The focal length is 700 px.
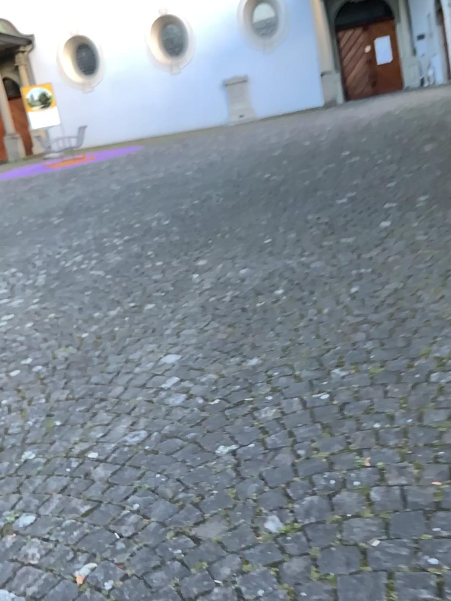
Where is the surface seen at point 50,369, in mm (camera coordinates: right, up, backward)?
(-883, -346, -3565)

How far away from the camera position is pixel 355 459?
86.2 inches

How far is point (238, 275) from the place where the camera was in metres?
4.44

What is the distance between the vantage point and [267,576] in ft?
5.89

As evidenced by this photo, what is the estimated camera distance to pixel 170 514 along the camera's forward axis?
215 cm

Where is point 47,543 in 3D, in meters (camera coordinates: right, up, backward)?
(-0.54, -0.73, -2.16)

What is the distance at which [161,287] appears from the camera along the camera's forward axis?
14.8 ft

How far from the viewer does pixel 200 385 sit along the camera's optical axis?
2981mm

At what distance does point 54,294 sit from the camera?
4.93m

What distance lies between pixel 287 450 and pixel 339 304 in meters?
1.35

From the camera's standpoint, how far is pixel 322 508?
2001mm

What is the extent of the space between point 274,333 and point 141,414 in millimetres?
822

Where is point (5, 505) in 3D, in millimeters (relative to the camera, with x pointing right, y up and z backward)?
(-748, -694, -2429)

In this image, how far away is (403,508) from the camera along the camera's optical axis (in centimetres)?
192

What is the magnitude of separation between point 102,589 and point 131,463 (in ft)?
2.07

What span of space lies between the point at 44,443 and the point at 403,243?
2559mm
